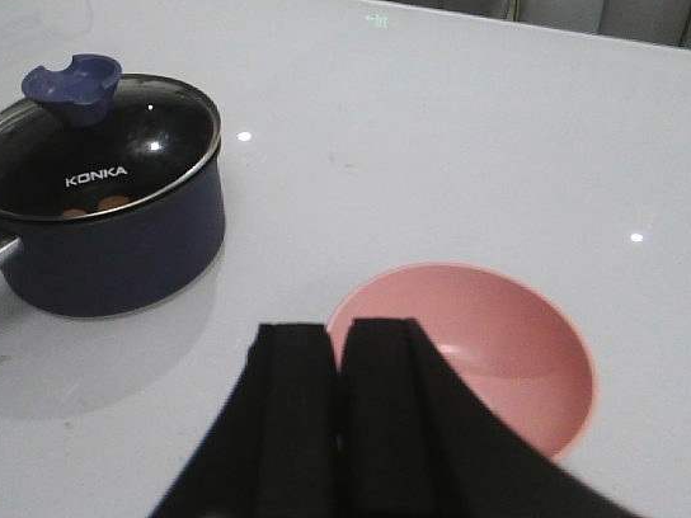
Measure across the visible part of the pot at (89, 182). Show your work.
Real size ≈ 17.1 cm
Edges: (57, 313), (110, 58)
Size in the image = √((110 - 57)² + (313 - 58)²) = 260 px
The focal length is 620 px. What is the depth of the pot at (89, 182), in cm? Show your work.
Depth = focal length × real size / size in the image = 620 × 17.1 / 260 = 40.8 cm
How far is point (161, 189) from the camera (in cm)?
38.1
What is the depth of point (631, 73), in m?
0.691
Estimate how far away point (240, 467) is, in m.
0.076
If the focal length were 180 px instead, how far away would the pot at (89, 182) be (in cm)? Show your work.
Depth = focal length × real size / size in the image = 180 × 17.1 / 260 = 11.8 cm
